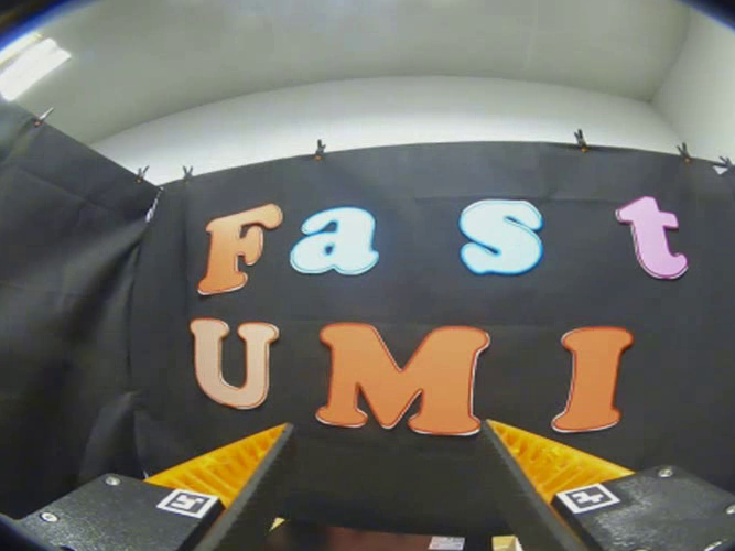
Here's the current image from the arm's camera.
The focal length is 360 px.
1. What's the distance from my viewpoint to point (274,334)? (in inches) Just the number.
36.0
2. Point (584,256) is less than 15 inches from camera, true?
Nope.
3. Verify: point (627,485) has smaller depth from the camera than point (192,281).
Yep.
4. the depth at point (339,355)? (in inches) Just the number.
33.2
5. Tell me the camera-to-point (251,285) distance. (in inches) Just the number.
38.8
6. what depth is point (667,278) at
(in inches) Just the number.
28.2
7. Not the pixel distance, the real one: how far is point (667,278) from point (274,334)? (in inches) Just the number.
42.1
